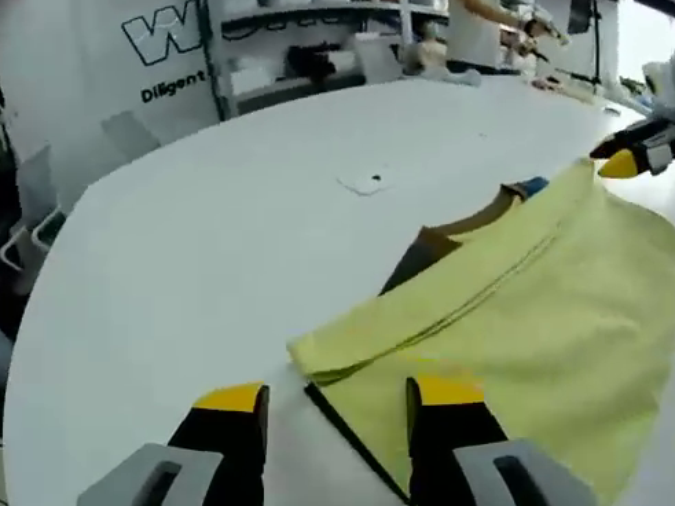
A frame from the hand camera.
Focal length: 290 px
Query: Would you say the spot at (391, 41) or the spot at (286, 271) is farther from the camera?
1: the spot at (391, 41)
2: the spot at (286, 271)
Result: 1
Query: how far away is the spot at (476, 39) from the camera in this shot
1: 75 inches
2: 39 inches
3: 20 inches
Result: 2
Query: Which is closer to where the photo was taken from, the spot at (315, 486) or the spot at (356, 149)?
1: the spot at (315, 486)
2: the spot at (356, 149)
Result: 1
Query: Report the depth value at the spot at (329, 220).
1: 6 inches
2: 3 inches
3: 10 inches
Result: 3
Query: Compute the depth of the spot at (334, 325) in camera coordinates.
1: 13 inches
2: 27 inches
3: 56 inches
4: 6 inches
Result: 4
